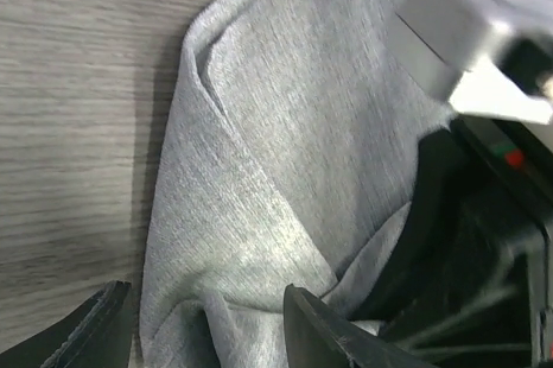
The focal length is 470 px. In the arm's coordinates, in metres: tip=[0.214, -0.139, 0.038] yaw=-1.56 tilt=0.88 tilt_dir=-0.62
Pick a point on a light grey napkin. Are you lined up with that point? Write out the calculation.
Light grey napkin: at (297, 124)
Spot straight below the gripper: (174, 277)
Gap right in the picture ~ 0.064 m
Gap up in the picture ~ 0.054 m
Picture right, in the arm's axes = (cos(yaw), sin(yaw)) = (cos(-1.56), sin(-1.56)) = (0.011, -1.000)
Picture up, in the arm's axes = (-sin(yaw), cos(yaw)) = (1.000, 0.011)
Move = gap right * picture right + gap up * picture up = 0.064 * (0.011, -1.000) + 0.054 * (1.000, 0.011) = (0.055, -0.063) m
New position = tip + move = (0.214, -0.139) + (0.055, -0.063) = (0.269, -0.202) m
Distance to move = sqrt(0.055**2 + (-0.063)**2) = 0.084 m
Lined up (within 0.02 m)? 0.084 >= 0.02, so no
